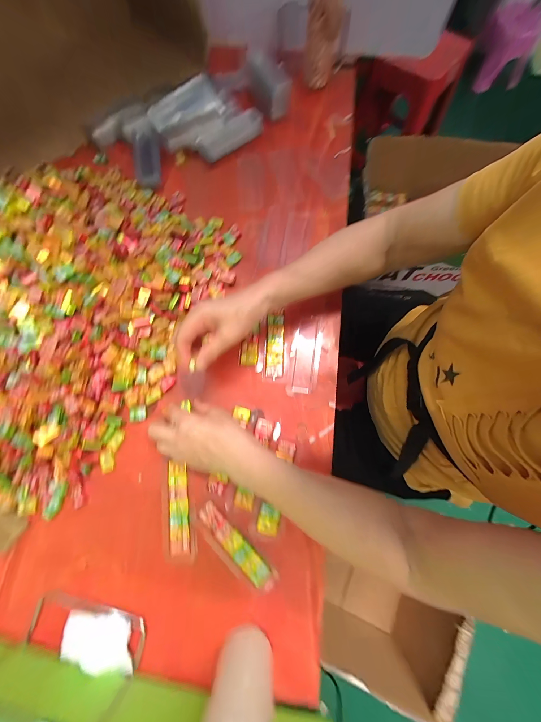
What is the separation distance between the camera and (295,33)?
647 millimetres

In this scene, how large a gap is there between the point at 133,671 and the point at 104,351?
0.40 m

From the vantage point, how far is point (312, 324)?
447 mm

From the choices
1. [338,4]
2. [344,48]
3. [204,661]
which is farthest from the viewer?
[344,48]

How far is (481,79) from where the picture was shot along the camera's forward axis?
133.8 centimetres

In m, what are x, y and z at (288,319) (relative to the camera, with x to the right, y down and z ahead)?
(0.031, -0.070, 0.442)

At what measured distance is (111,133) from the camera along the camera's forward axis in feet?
1.74

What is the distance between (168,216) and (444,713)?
3.975 ft

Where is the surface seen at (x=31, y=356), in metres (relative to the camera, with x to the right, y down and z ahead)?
(-0.326, -0.007, 0.356)

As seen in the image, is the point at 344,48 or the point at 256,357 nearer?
the point at 256,357

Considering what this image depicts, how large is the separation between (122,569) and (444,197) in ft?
2.07

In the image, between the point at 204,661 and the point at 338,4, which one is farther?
the point at 338,4

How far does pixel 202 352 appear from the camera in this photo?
1.060 ft

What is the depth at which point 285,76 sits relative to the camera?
600 mm

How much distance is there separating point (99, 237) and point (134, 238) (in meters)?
0.05

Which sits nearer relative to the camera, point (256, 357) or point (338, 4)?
point (256, 357)

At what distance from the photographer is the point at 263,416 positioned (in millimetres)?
398

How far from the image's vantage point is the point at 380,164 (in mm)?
695

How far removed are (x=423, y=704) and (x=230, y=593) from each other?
672mm

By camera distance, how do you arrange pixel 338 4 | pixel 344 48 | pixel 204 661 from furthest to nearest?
pixel 344 48, pixel 338 4, pixel 204 661

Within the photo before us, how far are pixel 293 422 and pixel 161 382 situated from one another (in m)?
0.22

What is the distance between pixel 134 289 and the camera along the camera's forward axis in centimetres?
40.7

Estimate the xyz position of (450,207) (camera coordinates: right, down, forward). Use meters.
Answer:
(0.218, -0.185, 0.315)
